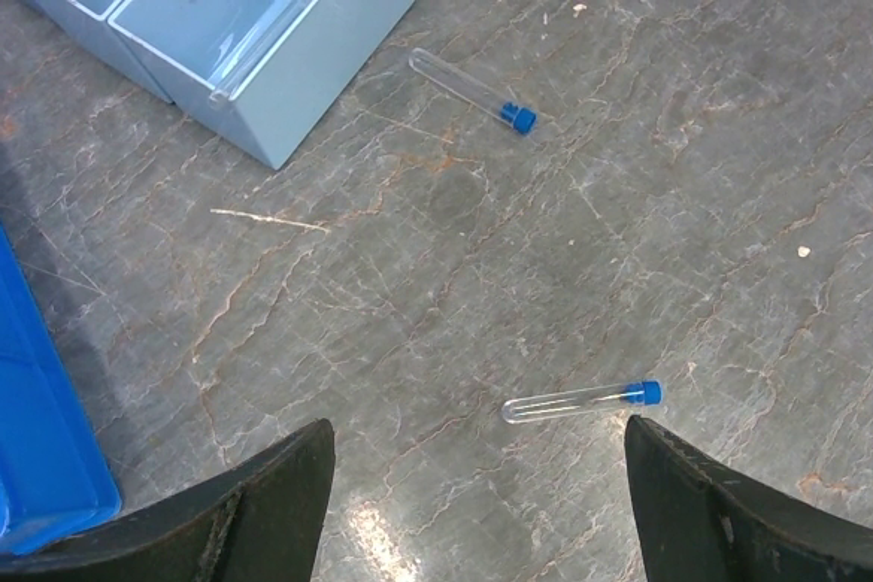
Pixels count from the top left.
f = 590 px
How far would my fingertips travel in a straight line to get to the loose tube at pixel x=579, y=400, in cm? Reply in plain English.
Distance from the claw tips to the loose tube at pixel x=579, y=400 is estimated at 17.5 cm.
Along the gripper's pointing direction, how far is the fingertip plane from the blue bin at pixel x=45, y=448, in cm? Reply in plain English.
For the fingertips to be even with the blue bin at pixel x=45, y=448, the arm must advance 5.8 cm.
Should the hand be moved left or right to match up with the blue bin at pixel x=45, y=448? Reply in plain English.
The blue bin at pixel x=45, y=448 is positioned to the gripper's left.
